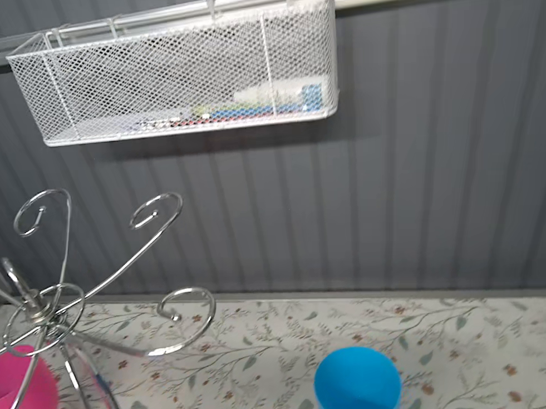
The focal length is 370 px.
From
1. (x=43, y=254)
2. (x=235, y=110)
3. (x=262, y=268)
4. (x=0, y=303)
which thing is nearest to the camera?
(x=235, y=110)

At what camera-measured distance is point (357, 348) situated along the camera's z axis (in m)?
0.378

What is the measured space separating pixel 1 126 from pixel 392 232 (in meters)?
0.697

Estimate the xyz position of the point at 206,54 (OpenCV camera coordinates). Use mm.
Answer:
(-77, -159, 451)

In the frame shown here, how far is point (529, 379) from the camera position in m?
0.486

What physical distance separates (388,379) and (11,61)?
552 millimetres

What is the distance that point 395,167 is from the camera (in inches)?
23.02

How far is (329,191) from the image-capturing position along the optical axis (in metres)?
0.624

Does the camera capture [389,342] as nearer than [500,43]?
No

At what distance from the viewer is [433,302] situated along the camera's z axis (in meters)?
0.633

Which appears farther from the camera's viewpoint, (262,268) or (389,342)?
(262,268)

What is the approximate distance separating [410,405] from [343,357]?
183mm

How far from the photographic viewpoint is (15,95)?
635mm

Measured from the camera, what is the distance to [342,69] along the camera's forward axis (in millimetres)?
531

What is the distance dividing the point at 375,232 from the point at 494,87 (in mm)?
258

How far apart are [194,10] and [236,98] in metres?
0.135

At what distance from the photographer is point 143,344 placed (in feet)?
2.173

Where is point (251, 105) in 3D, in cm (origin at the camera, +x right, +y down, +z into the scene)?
(-2.5, -10.5, 44.9)

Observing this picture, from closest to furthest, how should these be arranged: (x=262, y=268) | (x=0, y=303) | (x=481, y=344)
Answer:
1. (x=481, y=344)
2. (x=262, y=268)
3. (x=0, y=303)

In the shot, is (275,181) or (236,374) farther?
(275,181)

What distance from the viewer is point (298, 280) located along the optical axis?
0.726 m

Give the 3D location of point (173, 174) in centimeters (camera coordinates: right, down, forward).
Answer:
(-17.3, -4.6, 65.6)

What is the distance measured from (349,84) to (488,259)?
1.213 ft
